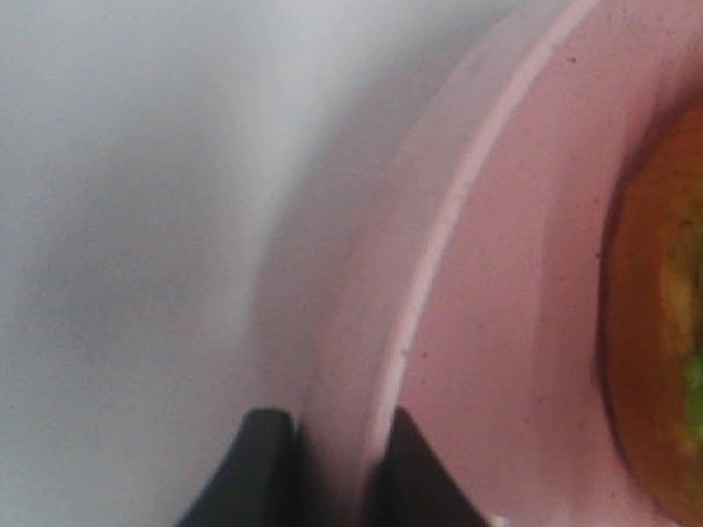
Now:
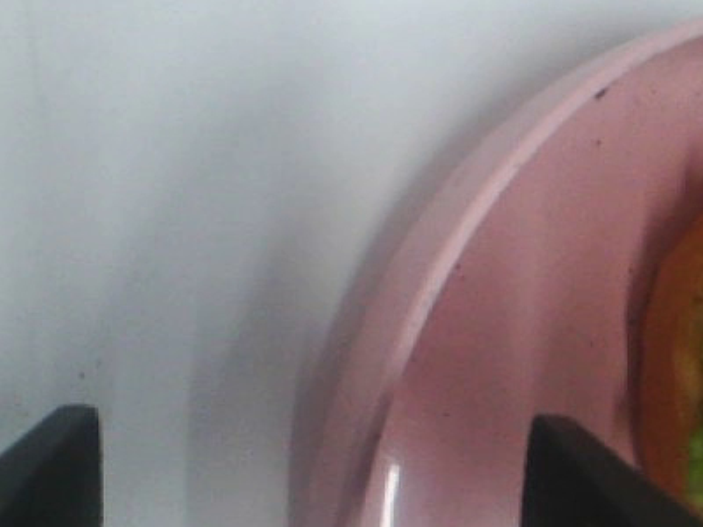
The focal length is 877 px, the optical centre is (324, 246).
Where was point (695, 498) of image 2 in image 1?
on the gripper
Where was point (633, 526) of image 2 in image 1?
on the gripper
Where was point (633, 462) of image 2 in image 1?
on the gripper
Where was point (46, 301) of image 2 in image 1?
out of view
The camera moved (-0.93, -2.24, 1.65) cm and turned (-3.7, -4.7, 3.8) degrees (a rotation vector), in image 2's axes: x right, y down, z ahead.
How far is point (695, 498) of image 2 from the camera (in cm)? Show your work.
In image 1: it moves with the camera, so can't triangulate
Depth by eye ≈ 8.9 cm
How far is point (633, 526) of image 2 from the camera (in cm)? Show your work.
In image 1: it moves with the camera, so can't triangulate
Depth by eye ≈ 10.0 cm
